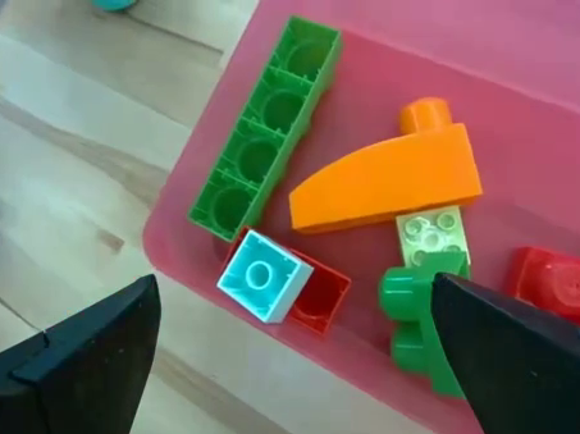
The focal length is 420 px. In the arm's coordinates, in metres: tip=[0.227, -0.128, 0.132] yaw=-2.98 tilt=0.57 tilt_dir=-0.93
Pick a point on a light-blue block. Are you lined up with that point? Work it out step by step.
Light-blue block: at (263, 277)
Where the gripper would land: (347, 294)
Offset right in the picture ~ -0.037 m
Offset up in the picture ~ 0.008 m
Picture right, in the arm's axes = (cos(yaw), sin(yaw)) = (cos(-2.98), sin(-2.98)) = (-0.987, -0.161)
Picture up, in the arm's axes = (-sin(yaw), cos(yaw)) = (0.161, -0.987)
Move = offset right * picture right + offset up * picture up = -0.037 * (-0.987, -0.161) + 0.008 * (0.161, -0.987) = (0.038, -0.002) m
Target = tip + move = (0.227, -0.128) + (0.038, -0.002) = (0.265, -0.130) m
Length of the move = sqrt(0.038**2 + (-0.002)**2) = 0.038 m
Lined up (within 0.02 m)? 0.038 >= 0.02, so no
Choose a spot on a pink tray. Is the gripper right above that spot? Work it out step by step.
Pink tray: at (576, 152)
Where the gripper would land: (347, 294)
Offset right in the picture ~ 0.122 m
Offset up in the picture ~ 0.075 m
Picture right, in the arm's axes = (cos(yaw), sin(yaw)) = (cos(-2.98), sin(-2.98)) = (-0.987, -0.161)
Picture up, in the arm's axes = (-sin(yaw), cos(yaw)) = (0.161, -0.987)
Move = offset right * picture right + offset up * picture up = 0.122 * (-0.987, -0.161) + 0.075 * (0.161, -0.987) = (-0.108, -0.094) m
Target = tip + move = (0.227, -0.128) + (-0.108, -0.094) = (0.119, -0.222) m
Length of the move = sqrt((-0.108)**2 + (-0.094)**2) = 0.143 m
Lined up (within 0.02 m)? 0.143 >= 0.02, so no
